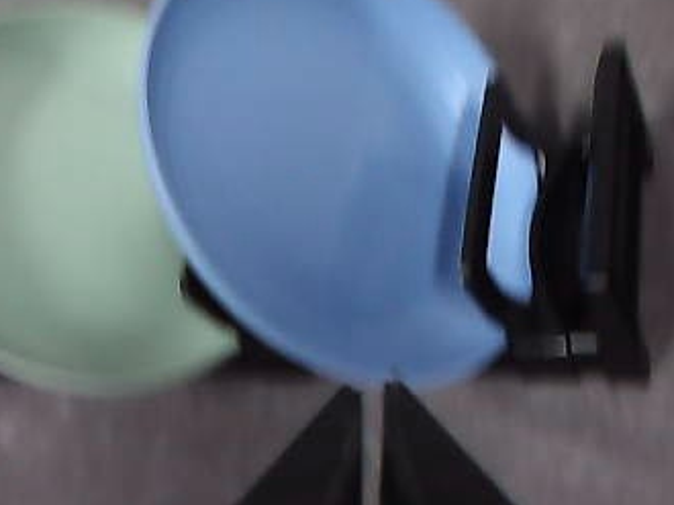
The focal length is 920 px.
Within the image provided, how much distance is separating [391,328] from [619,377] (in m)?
0.095

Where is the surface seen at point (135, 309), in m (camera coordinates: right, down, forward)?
(-0.093, 0.026, 0.431)

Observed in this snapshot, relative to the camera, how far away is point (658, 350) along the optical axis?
0.372 meters

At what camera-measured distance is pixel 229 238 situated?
1.082ft

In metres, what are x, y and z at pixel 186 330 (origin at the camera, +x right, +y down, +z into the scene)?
(-0.069, 0.035, 0.427)

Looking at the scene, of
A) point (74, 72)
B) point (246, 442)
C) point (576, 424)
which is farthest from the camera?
point (74, 72)

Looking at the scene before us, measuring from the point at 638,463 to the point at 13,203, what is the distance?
0.293 m

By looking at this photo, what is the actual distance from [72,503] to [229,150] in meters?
0.202

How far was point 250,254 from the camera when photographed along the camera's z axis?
0.336m

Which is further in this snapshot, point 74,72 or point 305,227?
point 74,72

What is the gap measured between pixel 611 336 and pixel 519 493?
7.3 centimetres

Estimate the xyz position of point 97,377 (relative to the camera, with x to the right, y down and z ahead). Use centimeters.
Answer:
(-9.8, 5.1, 38.6)

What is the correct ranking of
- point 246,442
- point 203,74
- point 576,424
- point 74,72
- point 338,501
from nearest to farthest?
point 338,501
point 203,74
point 576,424
point 246,442
point 74,72

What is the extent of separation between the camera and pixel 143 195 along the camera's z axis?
18.09 inches

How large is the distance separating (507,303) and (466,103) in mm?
110

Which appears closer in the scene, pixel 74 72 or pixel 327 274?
pixel 327 274

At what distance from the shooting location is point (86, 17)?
1.516 feet

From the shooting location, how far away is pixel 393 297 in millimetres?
382

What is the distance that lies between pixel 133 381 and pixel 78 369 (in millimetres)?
23

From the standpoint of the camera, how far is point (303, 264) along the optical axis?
356 mm

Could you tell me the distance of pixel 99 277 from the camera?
1.420 feet

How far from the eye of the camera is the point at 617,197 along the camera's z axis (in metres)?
0.339

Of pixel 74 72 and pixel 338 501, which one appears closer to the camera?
pixel 338 501
